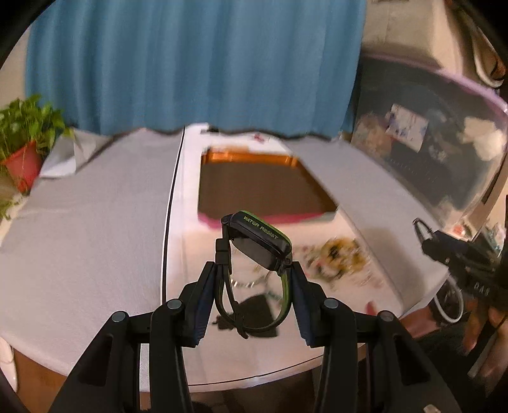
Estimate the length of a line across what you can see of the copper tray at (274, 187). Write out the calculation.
True size ≈ 25.5 cm
Edge pixels: (199, 187), (321, 186)
Size in pixels = √((321 − 199)² + (187 − 186)²) = 122 px
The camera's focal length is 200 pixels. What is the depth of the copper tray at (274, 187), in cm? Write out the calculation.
Distance = focal length × true size ÷ size in pixels = 200 × 25.5 ÷ 122 = 41.8 cm
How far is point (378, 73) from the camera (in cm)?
46.0
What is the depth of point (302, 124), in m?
0.598
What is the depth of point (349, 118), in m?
0.698
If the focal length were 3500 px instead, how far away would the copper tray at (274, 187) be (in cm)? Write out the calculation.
Distance = focal length × true size ÷ size in pixels = 3500 × 25.5 ÷ 122 = 731.6 cm
